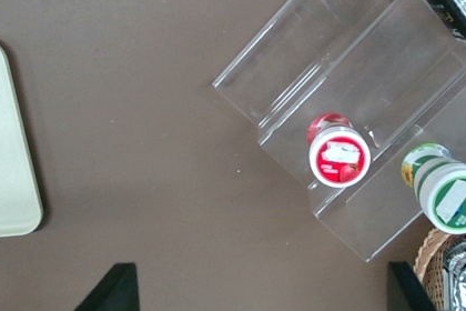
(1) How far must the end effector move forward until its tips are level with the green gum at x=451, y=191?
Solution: About 175 mm.
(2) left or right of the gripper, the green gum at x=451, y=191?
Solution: Right.
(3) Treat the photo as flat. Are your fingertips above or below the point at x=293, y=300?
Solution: Above.
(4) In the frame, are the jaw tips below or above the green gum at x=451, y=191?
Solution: Below.
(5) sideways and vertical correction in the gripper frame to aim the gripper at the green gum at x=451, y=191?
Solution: Right 133 mm, down 26 mm.
